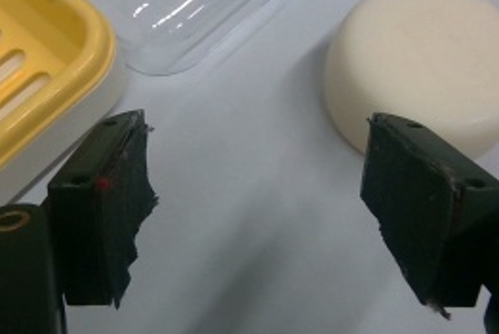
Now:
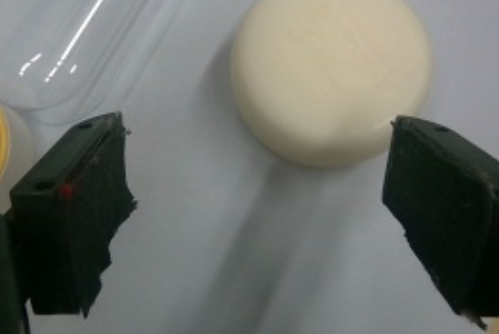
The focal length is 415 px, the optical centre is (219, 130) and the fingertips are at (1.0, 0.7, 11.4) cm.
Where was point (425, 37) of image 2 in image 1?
out of view
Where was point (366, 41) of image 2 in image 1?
[473, 43]
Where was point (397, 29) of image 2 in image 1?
out of view
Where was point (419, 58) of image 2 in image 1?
out of view
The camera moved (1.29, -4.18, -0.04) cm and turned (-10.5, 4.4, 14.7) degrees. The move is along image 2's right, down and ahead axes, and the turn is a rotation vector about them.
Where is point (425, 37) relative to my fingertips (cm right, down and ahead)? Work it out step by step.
Same point in image 1: out of view, so can't triangulate
Estimated depth ≈ 13.1 cm
Right of the camera = (x - centre x) * depth / focal length = (425 - 219) * 13.1 / 415 = 6.5 cm
Down from the camera = (y - centre y) * depth / focal length = (37 - 130) * 13.1 / 415 = -2.9 cm
Offset = (right, down, depth) - fingertips = (6.5, -2.9, 13.1) - (1.0, 0.7, 11.4) = (5.5, -3.6, 1.7) cm
If I closed now, would that point be between the fingertips? no
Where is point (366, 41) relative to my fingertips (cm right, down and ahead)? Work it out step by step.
Same point in image 1: (473, 43)
Lens distortion: small
Without the rotation = (473, 43) rotated by (10.5, -4.4, -14.7) degrees = (407, -95)
Parallax in y = -95 - 41 = -136 px
Pixels from centre = -95 - 130 = -225 px
Depth = (focal length * move down - pixels from centre * move ahead) / parallax = (415 * (-4.18) - (-225) * (-0.04)) / (-136) = (-1734.7 - 9) / (-136) = -1743.7 / (-136) = 12.8 cm
Right of the camera = (x - centre x) * depth / focal length = (366 - 219) * 12.8 / 415 = 4.5 cm
Down from the camera = (y - centre y) * depth / focal length = (41 - 130) * 12.8 / 415 = -2.7 cm
Offset = (right, down, depth) - fingertips = (4.5, -2.7, 12.8) - (1.0, 0.7, 11.4) = (3.5, -3.4, 1.4) cm
If I closed now, would that point be between the fingertips? no
